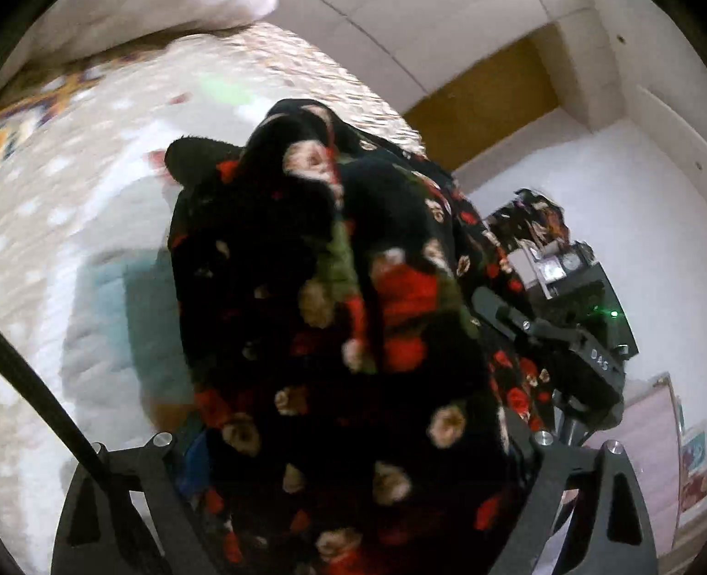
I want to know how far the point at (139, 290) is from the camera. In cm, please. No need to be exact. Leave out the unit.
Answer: 12
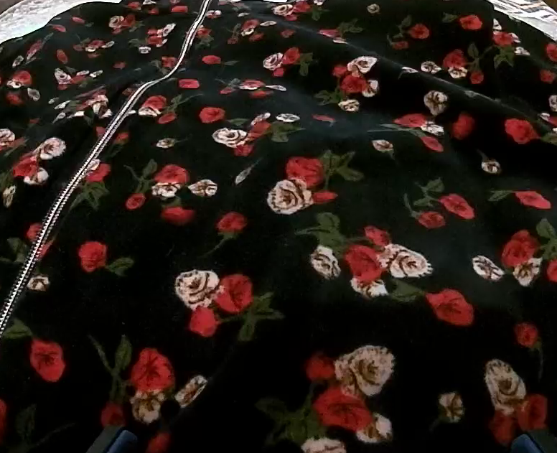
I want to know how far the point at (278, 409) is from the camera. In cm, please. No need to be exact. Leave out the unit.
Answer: 9
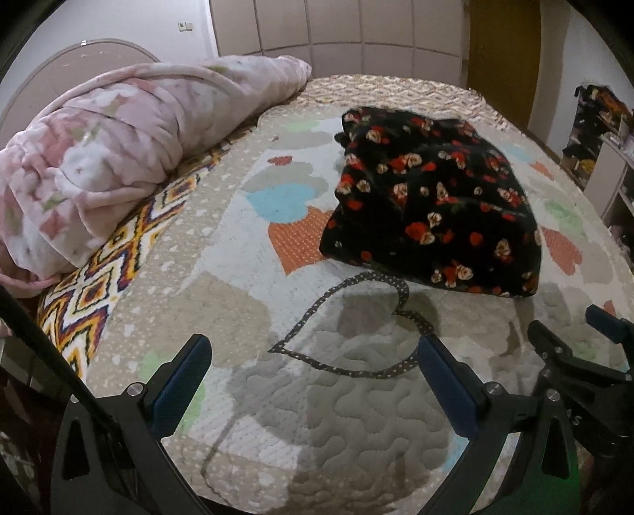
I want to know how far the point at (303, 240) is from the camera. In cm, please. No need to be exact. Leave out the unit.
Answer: 27
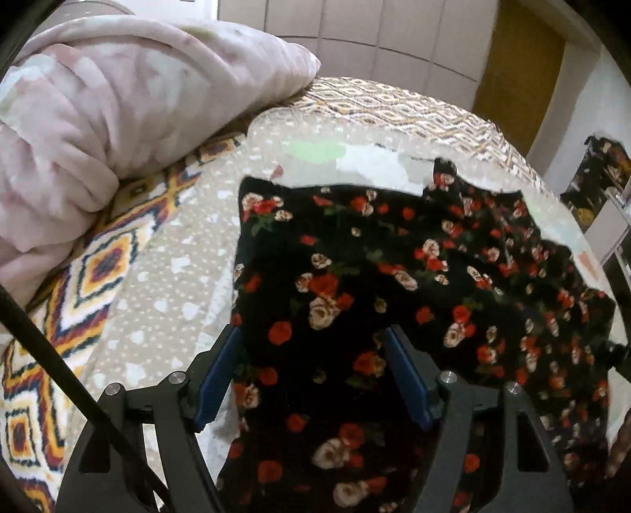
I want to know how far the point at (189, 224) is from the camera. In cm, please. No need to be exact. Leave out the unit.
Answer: 21
